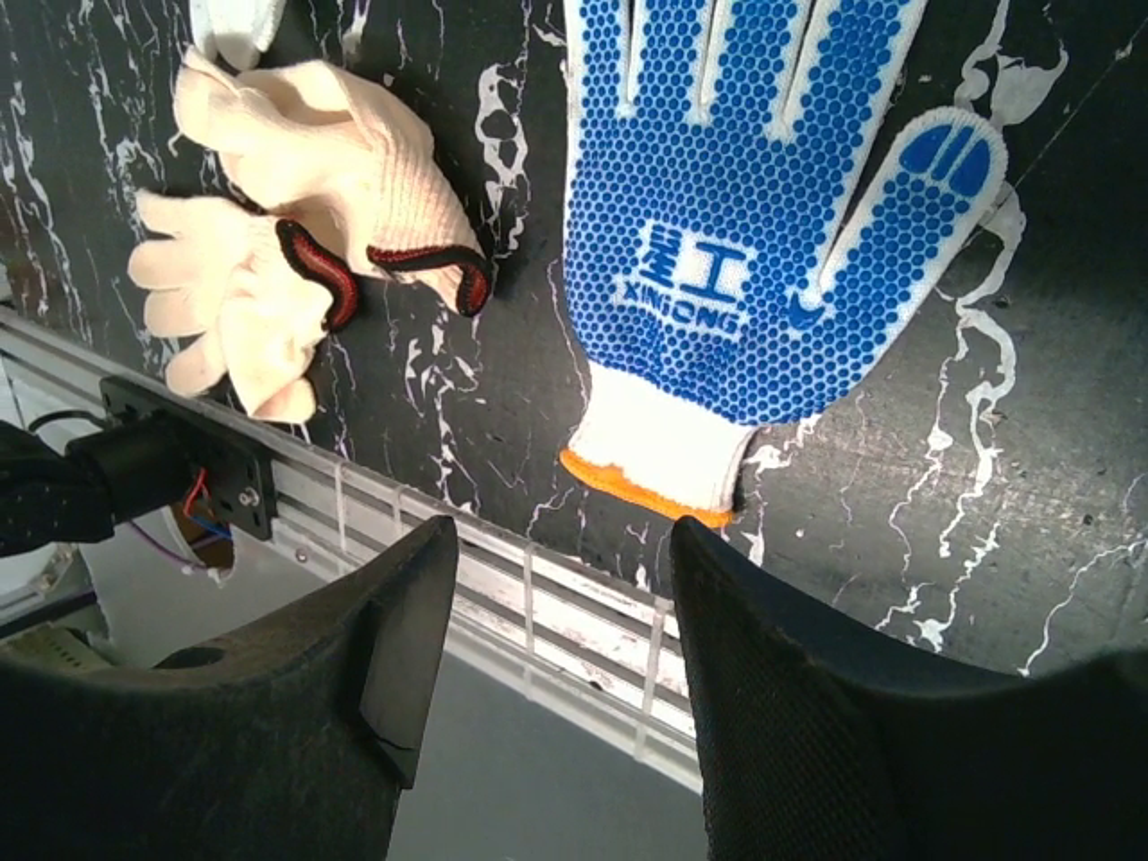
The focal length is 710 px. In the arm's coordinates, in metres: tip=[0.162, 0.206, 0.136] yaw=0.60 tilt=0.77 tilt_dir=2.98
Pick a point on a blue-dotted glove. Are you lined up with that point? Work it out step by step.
Blue-dotted glove: pixel (736, 305)
Going straight down, the gripper lands at: (762, 400)
Gap right in the picture ≈ -0.014 m
Gap up in the picture ≈ 0.029 m
Picture right, in the arm's axes = (cos(yaw), sin(yaw)) = (cos(0.60), sin(0.60)) = (0.825, 0.565)
Picture up, in the arm's axes = (-sin(yaw), cos(yaw)) = (-0.565, 0.825)
Move = gap right × picture right + gap up × picture up = -0.014 × (0.825, 0.565) + 0.029 × (-0.565, 0.825) = (-0.028, 0.016) m
Target = tip + move = (0.162, 0.206) + (-0.028, 0.016) = (0.134, 0.222) m
Length of the move = √((-0.028)² + 0.016²) = 0.032 m
Lined up (within 0.02 m)? 0.032 ≥ 0.02, so no
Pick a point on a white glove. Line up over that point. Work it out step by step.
White glove: pixel (313, 139)
Going straight down, the gripper lands at: (762, 400)
Gap right in the picture ≈ -0.192 m
Gap up in the picture ≈ 0.084 m
Picture right, in the arm's axes = (cos(yaw), sin(yaw)) = (cos(0.60), sin(0.60)) = (0.825, 0.565)
Picture up, in the arm's axes = (-sin(yaw), cos(yaw)) = (-0.565, 0.825)
Move = gap right × picture right + gap up × picture up = -0.192 × (0.825, 0.565) + 0.084 × (-0.565, 0.825) = (-0.206, -0.039) m
Target = tip + move = (0.162, 0.206) + (-0.206, -0.039) = (-0.044, 0.167) m
Length of the move = √((-0.206)² + (-0.039)²) = 0.210 m
Lined up already (within 0.02 m)? 0.210 ≥ 0.02, so no
